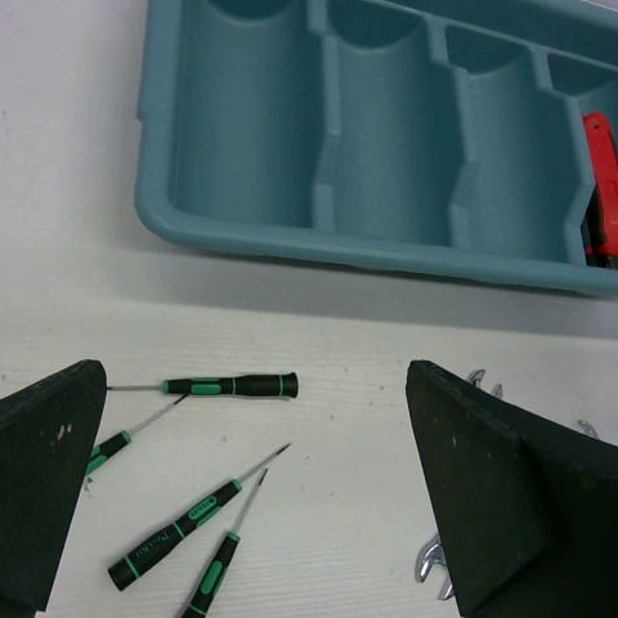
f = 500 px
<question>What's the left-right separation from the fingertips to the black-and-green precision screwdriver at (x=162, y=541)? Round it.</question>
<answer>Left: 0.07m</answer>
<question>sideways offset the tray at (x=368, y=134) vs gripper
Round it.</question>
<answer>Right: 0.09m</answer>
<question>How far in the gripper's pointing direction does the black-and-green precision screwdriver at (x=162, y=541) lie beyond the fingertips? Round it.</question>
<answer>Approximately 0.01m</answer>
